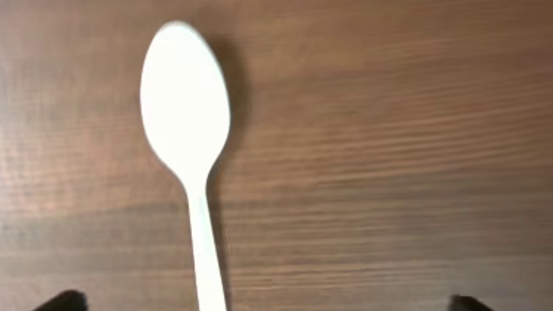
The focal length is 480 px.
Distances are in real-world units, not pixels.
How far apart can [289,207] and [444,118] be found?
82 mm

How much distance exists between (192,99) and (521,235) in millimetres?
162

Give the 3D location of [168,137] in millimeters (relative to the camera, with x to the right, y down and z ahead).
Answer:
(-48, -8, 211)

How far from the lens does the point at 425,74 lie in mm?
219

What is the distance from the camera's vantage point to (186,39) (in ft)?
0.679

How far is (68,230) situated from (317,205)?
11.6cm

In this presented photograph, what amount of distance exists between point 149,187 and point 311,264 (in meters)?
0.082

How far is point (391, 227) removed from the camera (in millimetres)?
221

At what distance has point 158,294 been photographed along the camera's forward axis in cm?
22.1

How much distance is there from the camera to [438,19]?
0.716 feet

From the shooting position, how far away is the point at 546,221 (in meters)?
0.222

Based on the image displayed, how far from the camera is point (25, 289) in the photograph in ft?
0.723

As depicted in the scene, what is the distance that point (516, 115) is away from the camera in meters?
0.220

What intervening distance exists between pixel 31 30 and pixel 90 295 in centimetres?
12.6

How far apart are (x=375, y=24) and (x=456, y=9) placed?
38 millimetres

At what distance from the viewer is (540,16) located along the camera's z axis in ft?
0.717

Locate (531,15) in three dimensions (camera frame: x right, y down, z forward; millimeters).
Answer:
(117, -64, 219)

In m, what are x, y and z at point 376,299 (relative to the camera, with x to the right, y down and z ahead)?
(0.046, 0.066, 0.223)
